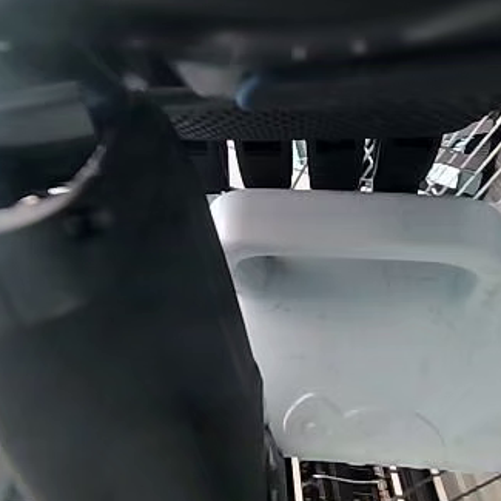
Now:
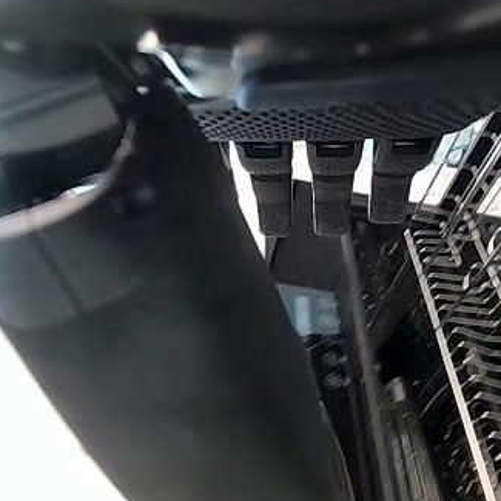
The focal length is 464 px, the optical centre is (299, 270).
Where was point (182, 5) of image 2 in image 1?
on the gripper
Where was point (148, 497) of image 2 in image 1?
on the gripper
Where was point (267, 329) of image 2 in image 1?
on the gripper
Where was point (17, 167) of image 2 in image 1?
on the gripper
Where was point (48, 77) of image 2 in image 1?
on the gripper
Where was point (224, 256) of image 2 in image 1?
on the gripper
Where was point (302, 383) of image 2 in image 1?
on the gripper
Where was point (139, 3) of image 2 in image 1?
on the gripper
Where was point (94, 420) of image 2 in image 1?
on the gripper
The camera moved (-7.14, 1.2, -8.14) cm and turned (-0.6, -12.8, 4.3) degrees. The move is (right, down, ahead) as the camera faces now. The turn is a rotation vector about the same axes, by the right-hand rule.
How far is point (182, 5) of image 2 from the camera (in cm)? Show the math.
Same point in image 1: it moves with the camera, so can't triangulate
Depth by eye ≈ 4.3 cm
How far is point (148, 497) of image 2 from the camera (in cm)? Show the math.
Same point in image 1: it moves with the camera, so can't triangulate
Depth by eye ≈ 6.0 cm
